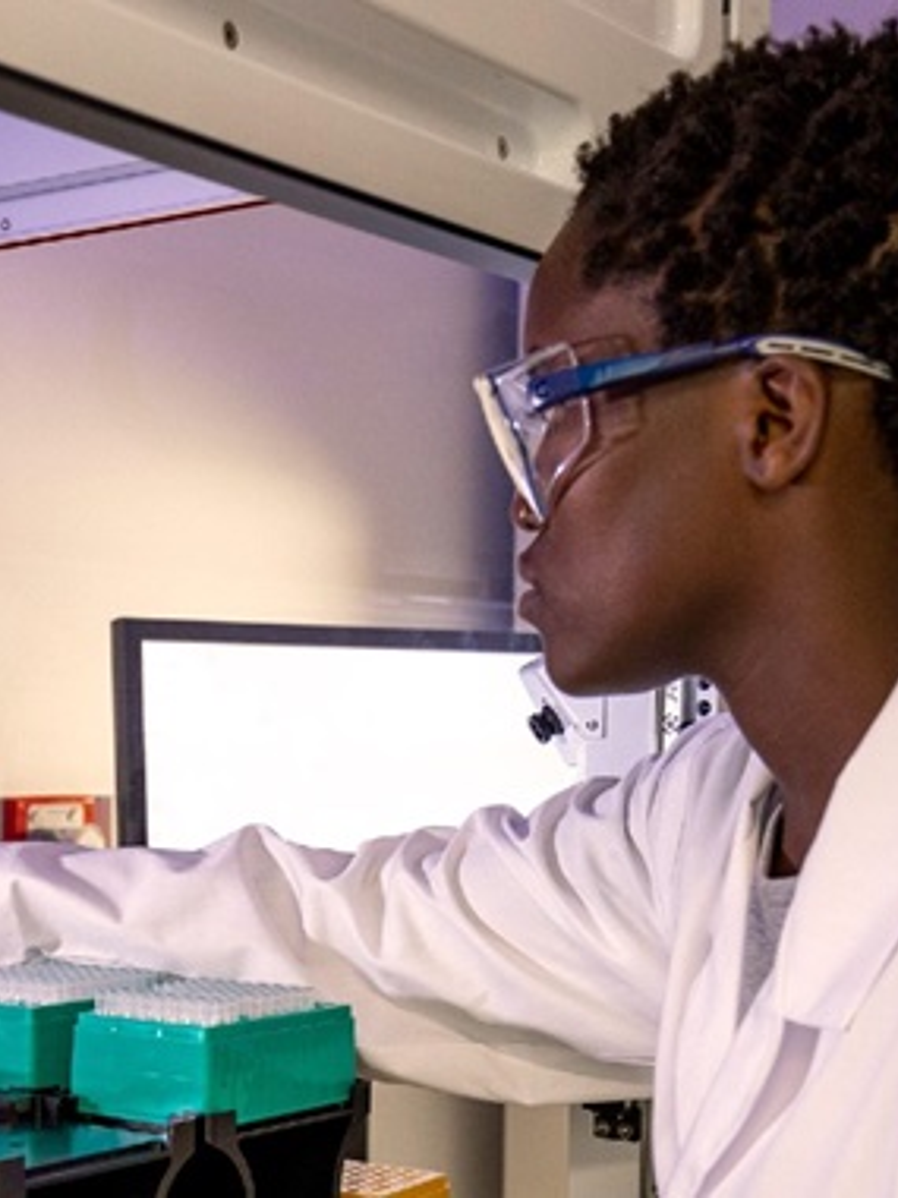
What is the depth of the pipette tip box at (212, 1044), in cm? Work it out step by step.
Endpoints: (70, 1052), (357, 1052)
True span ≈ 20.4 cm
Span in pixels = 357 - 70 = 287 px
Focal length ≈ 2110 px
Depth = focal length * true span / span in pixels = 2110 * 20.4 / 287 = 150.0 cm
